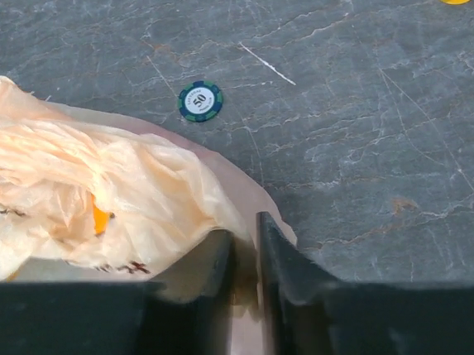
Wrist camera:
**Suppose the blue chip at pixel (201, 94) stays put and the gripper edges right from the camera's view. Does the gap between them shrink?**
No

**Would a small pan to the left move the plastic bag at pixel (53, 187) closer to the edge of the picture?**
No

